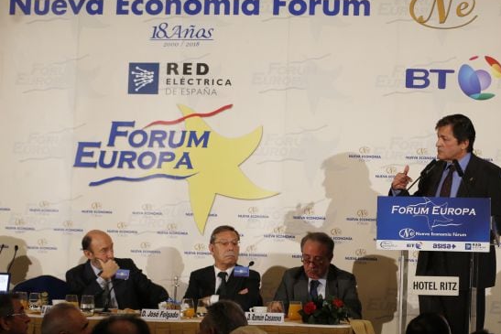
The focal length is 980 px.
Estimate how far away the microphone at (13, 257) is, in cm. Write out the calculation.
Edge pixels: (18, 245), (7, 273)
Physical size across the line of sight ≈ 26.7 cm
Size in pixels = sqrt((18 - 7)^2 + (273 - 245)^2) = 30 px
Depth = focal length * physical size / size in pixels = 980 * 26.7 / 30 = 872.2 cm
